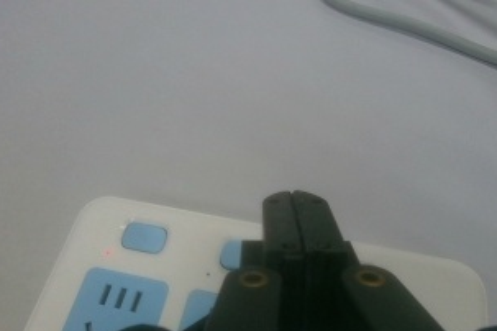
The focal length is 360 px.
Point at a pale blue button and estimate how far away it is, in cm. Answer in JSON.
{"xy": [143, 240], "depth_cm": 14.3}
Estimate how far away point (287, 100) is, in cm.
20.8
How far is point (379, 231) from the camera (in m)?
0.173
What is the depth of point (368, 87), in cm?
21.1
